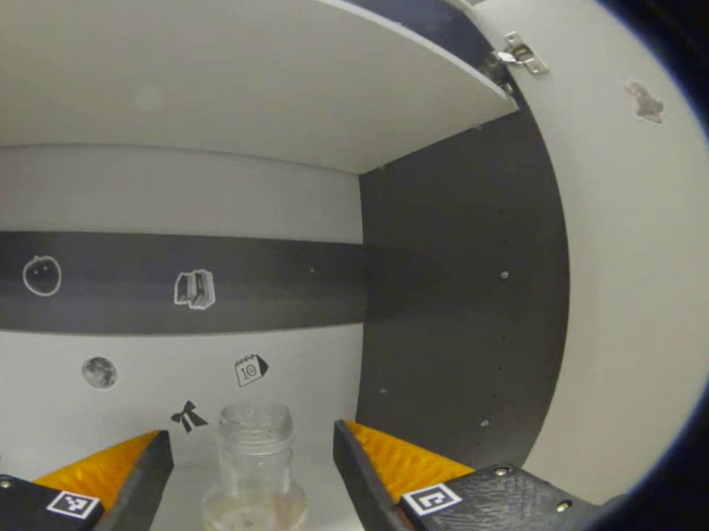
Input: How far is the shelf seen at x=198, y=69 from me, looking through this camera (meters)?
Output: 0.19 m
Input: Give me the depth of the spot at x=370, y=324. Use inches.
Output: 17 in
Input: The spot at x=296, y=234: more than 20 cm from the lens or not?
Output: yes
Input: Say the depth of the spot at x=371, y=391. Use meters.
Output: 0.43 m
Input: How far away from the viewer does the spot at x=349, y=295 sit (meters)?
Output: 0.44 m
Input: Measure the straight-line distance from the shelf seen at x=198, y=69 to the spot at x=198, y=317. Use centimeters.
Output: 28 cm
